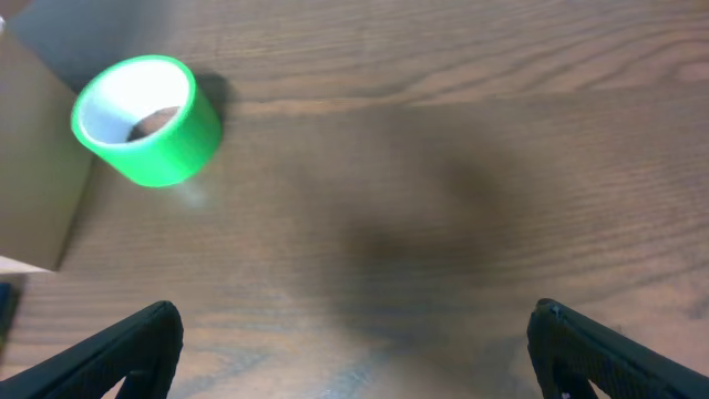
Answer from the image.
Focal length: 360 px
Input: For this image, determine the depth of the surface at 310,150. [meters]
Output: about 0.28 m
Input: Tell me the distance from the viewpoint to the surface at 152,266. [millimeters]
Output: about 250 mm
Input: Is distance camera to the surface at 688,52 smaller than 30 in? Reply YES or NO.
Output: YES
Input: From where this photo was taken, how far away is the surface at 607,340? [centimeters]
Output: about 7 cm
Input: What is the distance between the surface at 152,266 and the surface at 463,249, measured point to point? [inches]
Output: about 8 in
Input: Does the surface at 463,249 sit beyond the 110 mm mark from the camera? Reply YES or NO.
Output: YES
